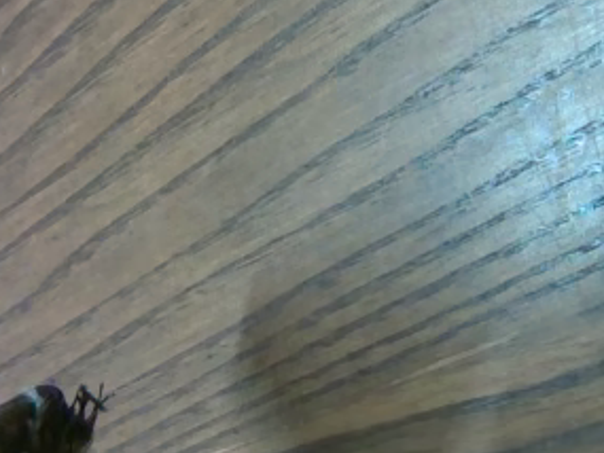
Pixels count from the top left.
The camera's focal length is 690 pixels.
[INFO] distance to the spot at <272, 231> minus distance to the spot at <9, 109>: -3.2 centimeters
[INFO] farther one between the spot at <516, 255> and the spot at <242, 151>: The spot at <242, 151>
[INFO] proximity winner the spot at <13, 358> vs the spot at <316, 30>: The spot at <316, 30>
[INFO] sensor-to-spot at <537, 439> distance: 10.8 centimeters
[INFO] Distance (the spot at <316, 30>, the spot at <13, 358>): 10.4 centimeters
